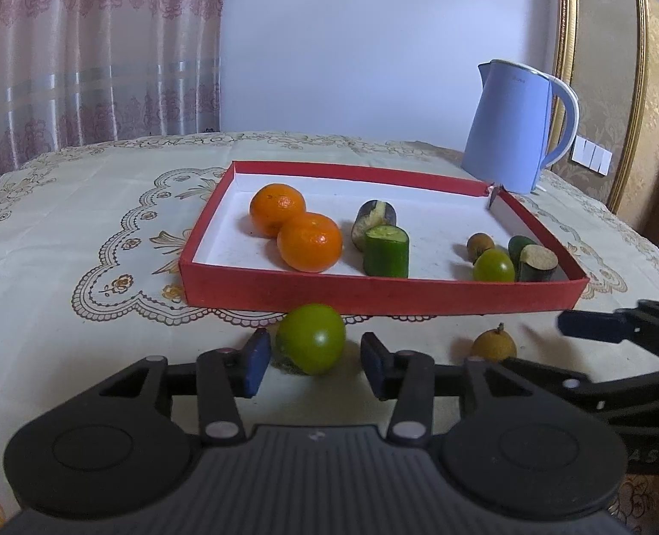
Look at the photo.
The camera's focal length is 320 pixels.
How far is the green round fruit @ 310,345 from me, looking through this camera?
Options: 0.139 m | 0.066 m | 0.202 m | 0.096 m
0.139 m

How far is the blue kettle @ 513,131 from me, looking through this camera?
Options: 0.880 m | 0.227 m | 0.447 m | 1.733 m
0.447 m

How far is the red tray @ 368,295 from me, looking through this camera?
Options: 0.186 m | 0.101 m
0.186 m

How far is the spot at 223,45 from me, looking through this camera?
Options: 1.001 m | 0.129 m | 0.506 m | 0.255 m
1.001 m

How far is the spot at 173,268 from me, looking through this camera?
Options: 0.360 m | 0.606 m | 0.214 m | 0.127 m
0.214 m

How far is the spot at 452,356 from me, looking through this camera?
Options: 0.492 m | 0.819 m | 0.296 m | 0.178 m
0.178 m

